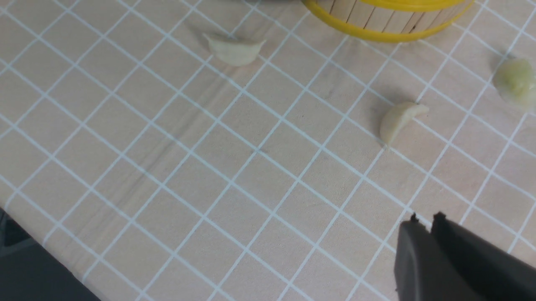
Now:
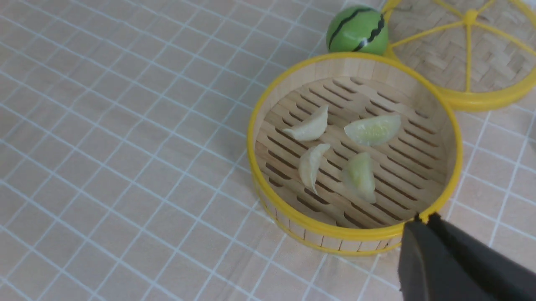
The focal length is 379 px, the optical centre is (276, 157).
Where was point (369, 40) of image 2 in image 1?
out of view
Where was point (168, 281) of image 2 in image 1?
[183, 36]
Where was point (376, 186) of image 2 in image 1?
out of view
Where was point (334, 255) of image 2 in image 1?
[356, 37]
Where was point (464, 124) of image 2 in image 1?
out of view
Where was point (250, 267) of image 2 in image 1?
[270, 36]
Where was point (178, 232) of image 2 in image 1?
out of view
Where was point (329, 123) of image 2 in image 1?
out of view
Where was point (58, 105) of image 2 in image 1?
out of view
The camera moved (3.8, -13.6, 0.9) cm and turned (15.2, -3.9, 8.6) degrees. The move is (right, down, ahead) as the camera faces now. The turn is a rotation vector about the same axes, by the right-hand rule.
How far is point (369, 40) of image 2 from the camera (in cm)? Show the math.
In image 1: out of view, so can't triangulate
Depth ≈ 45.1 cm
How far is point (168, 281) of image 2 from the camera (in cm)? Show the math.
In image 1: (183, 36)
Lens distortion: small
Without the rotation = (183, 36) rotated by (-15.2, 3.9, -8.6) degrees = (205, 153)
Disparity in y = 153 - 281 = -128 px
Pixels from centre = 153 - 157 = -4 px
Depth = (focal length × move down - pixels from centre × move ahead) / disparity = (379 × (-13.6) - (-4) × 0.9) / (-128) = (-5154.4 - (-3.6)) / (-128) = -5150.8 / (-128) = 40.2 cm
